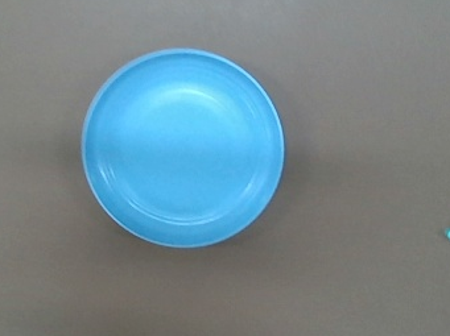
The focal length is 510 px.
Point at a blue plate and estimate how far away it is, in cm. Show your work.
Position in the image: (181, 149)
Edges: (82, 148), (283, 148)
Span in the image = 283 - 82 = 201 px
Real span: about 19.6 cm
Depth = focal length * real span / span in the image = 510 * 19.6 / 201 = 49.7 cm
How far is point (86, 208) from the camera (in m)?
0.546
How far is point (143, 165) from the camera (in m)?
0.524
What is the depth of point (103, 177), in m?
0.521
